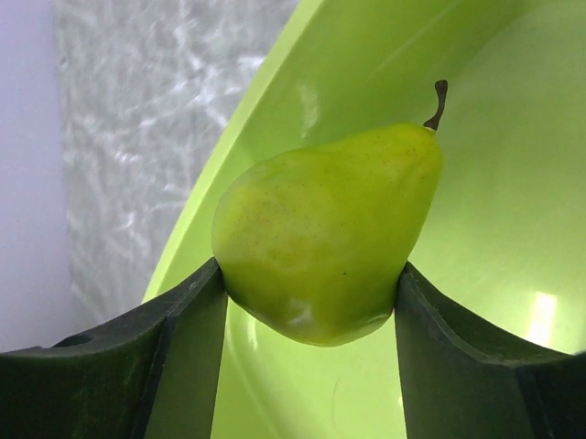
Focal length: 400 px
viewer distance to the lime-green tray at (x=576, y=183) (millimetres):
150
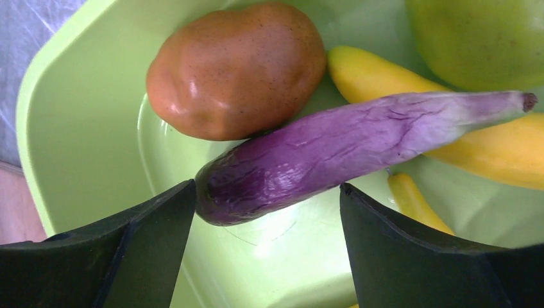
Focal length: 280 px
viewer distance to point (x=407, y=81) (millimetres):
123
